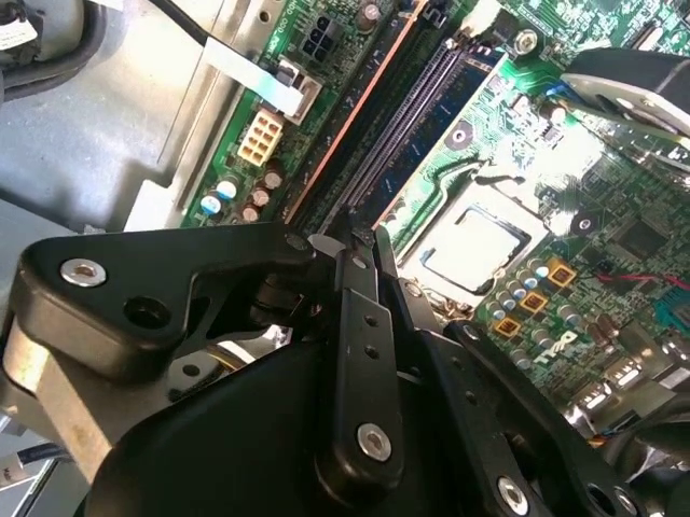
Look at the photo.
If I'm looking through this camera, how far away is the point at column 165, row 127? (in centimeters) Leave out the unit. 18.2
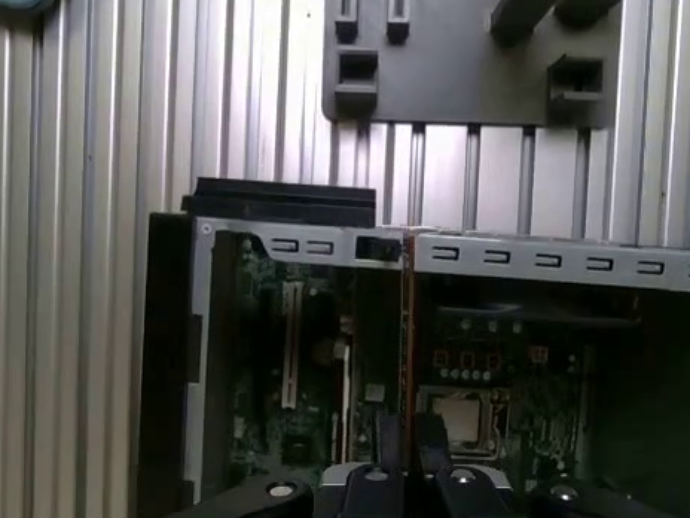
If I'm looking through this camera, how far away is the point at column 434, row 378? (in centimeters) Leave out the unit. 40.8
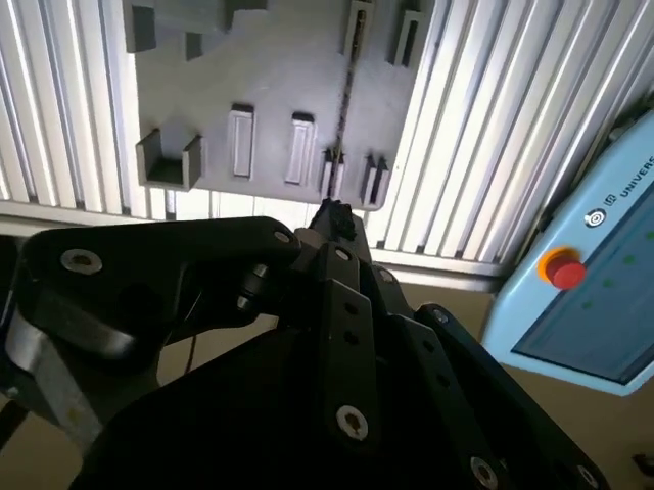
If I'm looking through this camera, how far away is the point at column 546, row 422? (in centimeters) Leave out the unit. 8.9
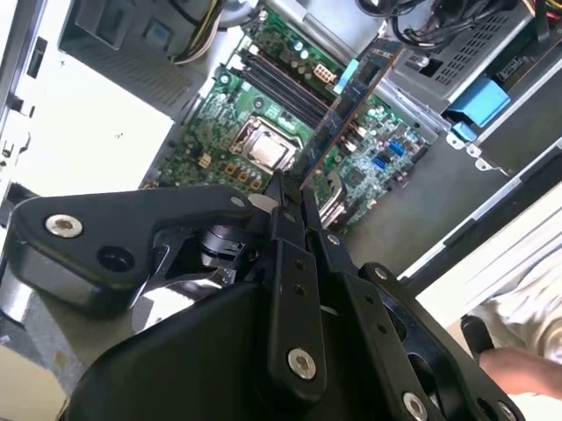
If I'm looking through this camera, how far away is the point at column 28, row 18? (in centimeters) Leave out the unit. 20.0
